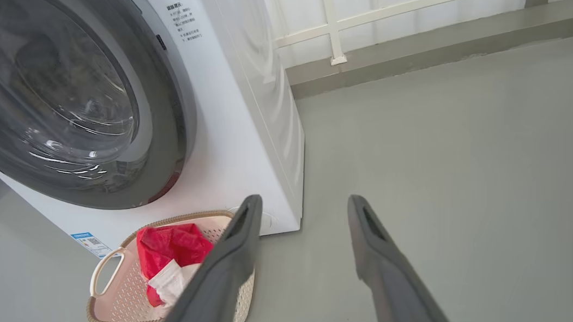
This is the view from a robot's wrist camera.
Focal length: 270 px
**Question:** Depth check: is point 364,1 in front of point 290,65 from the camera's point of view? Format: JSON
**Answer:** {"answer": true}

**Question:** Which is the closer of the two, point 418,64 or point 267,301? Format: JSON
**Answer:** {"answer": "point 267,301"}

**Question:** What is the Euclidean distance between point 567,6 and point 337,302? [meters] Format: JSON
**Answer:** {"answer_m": 1.418}

